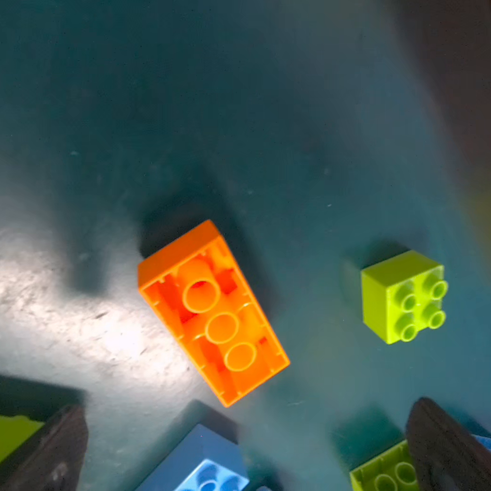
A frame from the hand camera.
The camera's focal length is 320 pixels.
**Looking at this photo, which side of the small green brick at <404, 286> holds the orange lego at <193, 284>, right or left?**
left

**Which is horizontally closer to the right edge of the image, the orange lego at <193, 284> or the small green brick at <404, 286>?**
the small green brick

